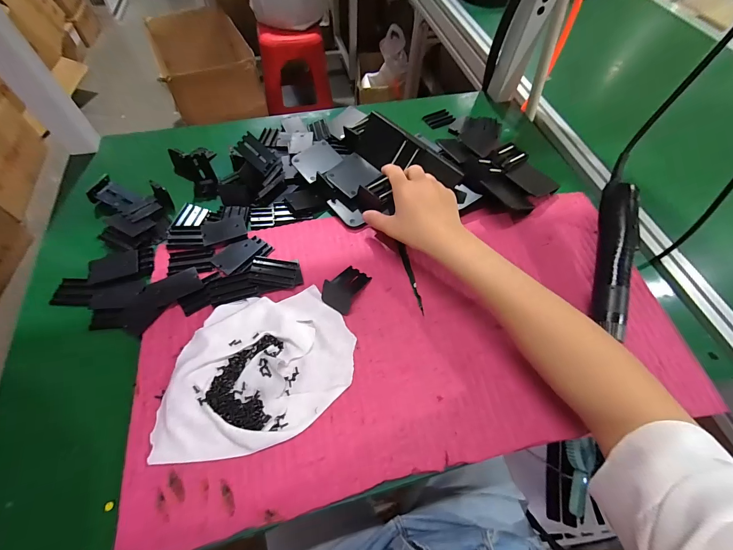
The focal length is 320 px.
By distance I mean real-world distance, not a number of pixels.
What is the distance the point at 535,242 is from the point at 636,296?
13.6 centimetres

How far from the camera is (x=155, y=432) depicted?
0.304 metres

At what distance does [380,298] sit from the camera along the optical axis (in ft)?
1.272

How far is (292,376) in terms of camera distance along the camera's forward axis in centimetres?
33.6

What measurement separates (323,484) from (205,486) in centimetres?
10.6

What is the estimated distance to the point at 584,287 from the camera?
0.406 m

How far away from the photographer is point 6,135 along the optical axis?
1286 millimetres

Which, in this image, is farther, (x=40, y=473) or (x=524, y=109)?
(x=524, y=109)

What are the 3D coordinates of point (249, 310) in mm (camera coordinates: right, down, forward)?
(-135, 41, 363)

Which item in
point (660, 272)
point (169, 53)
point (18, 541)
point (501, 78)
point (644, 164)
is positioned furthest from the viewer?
point (169, 53)

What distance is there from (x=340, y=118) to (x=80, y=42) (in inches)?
91.56

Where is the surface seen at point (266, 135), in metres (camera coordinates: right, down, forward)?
(-0.169, -0.234, 0.536)

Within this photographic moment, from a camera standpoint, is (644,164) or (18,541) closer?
(18,541)

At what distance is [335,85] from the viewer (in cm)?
198.9

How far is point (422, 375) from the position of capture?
34.3cm

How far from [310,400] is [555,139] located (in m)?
0.610

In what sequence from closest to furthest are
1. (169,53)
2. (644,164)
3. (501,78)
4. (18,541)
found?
(18,541)
(501,78)
(644,164)
(169,53)

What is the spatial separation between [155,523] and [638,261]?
2.091 feet

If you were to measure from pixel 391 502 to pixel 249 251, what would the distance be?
1.625 feet

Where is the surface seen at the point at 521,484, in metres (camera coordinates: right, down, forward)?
(0.416, 0.563, 0.854)

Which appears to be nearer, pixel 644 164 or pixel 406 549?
pixel 406 549

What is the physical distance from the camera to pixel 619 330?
0.353m

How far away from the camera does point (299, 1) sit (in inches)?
52.50
